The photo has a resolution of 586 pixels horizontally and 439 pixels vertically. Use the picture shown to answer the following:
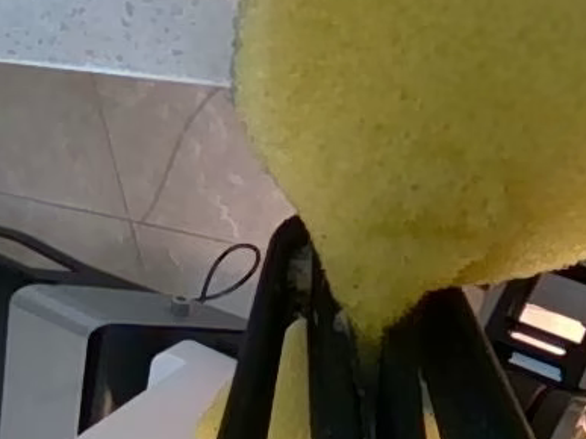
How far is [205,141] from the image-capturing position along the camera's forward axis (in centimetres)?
154.2

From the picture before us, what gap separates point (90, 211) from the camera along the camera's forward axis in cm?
175.5

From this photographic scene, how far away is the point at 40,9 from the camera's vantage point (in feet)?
1.197

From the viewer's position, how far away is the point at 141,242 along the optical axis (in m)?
1.720

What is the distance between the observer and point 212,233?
1.622 metres

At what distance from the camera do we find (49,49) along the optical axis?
374 mm

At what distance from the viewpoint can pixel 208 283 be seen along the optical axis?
5.458ft

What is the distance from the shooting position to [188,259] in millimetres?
1682

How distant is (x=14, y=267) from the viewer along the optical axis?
49.6cm
